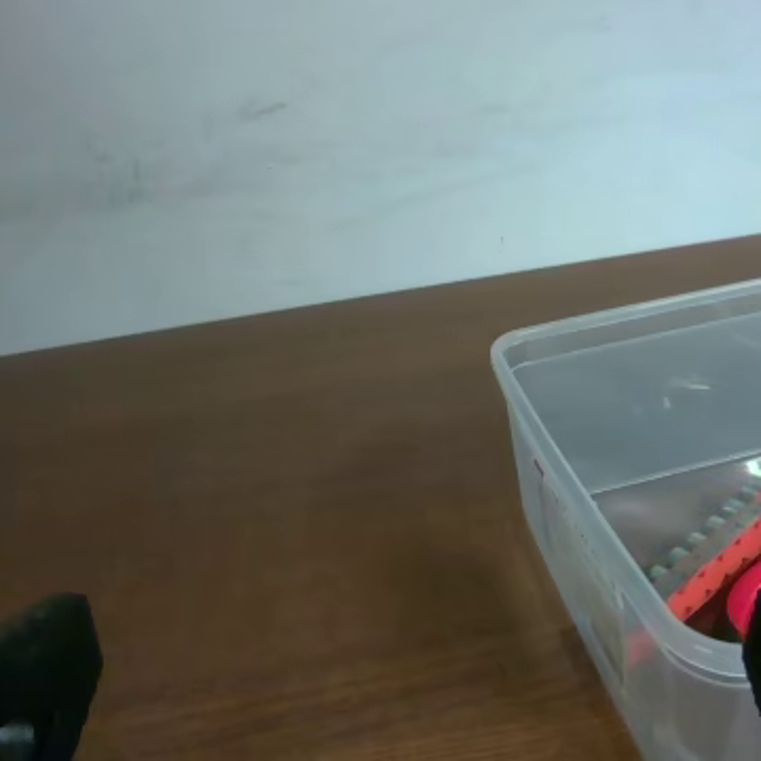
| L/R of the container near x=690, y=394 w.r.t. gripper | right |
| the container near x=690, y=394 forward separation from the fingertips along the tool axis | 23.8 cm |
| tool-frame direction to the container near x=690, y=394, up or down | down |
